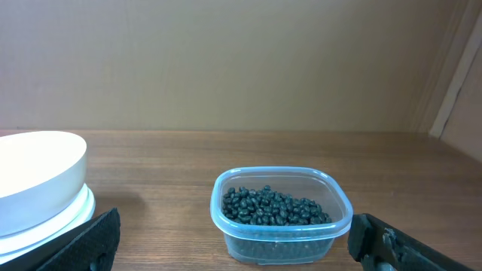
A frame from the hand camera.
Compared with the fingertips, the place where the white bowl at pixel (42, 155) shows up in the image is higher.
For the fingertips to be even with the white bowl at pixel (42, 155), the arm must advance 9.6 in.
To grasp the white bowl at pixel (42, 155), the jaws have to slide left.
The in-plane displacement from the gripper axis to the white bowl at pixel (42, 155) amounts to 11.7 in to the left and 4.2 in down.
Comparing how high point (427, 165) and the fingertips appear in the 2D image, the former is higher.
